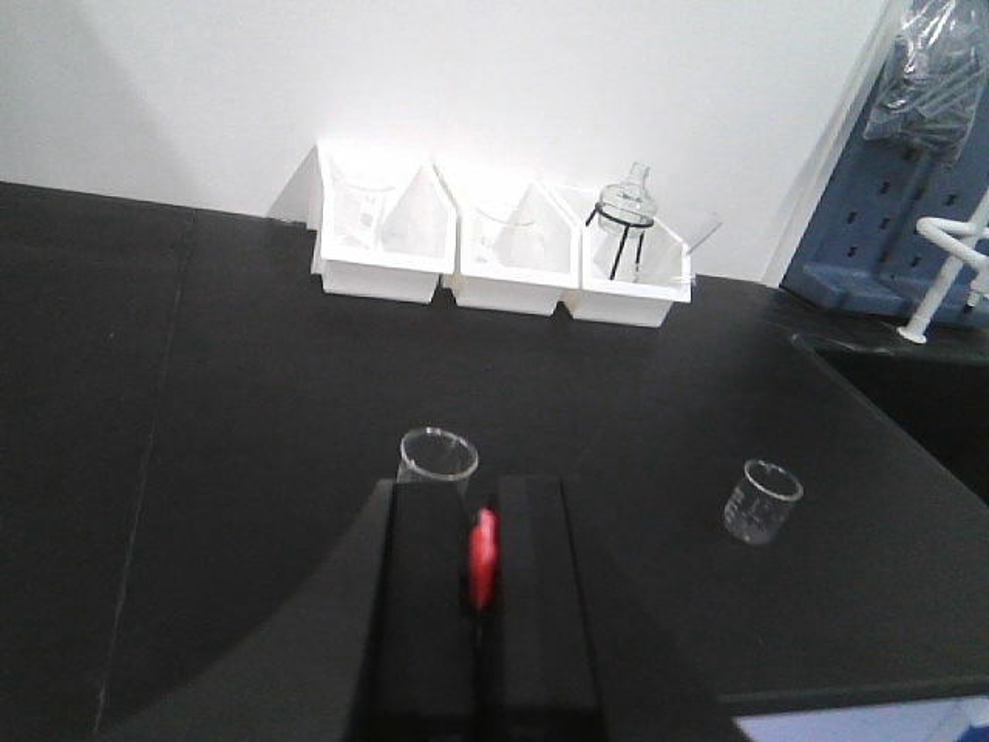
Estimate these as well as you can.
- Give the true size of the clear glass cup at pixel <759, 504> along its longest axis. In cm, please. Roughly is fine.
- 7 cm
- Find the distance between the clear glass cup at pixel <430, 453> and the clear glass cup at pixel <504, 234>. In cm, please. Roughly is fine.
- 43 cm
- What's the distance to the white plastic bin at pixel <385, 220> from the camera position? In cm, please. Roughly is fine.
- 103 cm
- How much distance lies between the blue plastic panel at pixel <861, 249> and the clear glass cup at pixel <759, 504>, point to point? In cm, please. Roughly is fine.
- 80 cm
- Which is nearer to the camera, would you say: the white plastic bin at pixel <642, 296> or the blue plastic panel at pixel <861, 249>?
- the white plastic bin
